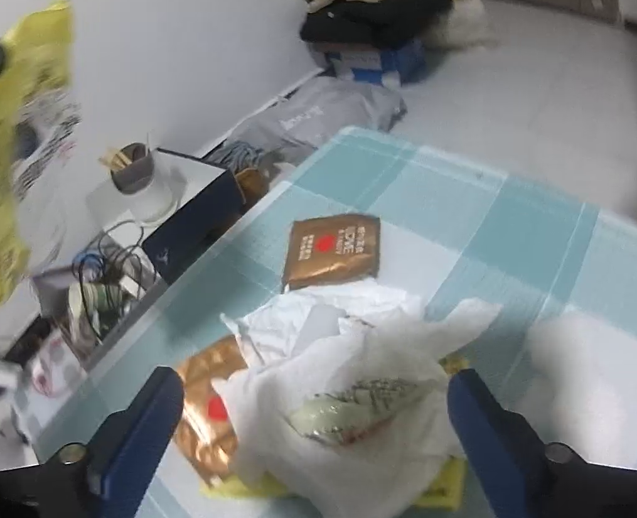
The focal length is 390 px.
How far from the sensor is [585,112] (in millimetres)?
918

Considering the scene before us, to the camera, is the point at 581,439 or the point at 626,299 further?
the point at 626,299

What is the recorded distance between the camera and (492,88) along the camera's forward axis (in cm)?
108.8

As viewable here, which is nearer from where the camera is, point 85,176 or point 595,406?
point 595,406

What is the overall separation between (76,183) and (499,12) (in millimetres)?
2063

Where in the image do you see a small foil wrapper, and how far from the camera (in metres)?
[352,406], 0.158 metres

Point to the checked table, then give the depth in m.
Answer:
(590, 271), 0.185 m

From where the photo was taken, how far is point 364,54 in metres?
1.158

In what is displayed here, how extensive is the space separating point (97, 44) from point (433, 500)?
103.3 centimetres

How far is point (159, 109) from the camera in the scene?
0.922m

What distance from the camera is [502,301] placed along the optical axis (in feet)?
0.634

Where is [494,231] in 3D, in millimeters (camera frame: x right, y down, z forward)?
(109, -17, 222)

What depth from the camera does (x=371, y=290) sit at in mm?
221

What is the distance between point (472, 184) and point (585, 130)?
0.952 metres

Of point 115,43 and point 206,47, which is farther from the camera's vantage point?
point 206,47

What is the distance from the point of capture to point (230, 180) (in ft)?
2.522

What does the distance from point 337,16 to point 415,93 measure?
0.364 meters

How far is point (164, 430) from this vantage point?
0.298ft

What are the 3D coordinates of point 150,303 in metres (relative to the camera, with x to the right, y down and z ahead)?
(-0.332, 0.087, 0.714)
